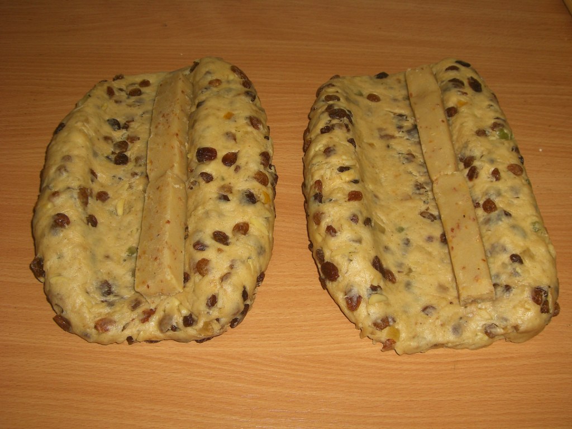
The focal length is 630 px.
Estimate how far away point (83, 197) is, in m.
0.564
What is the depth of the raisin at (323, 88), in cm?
64.0
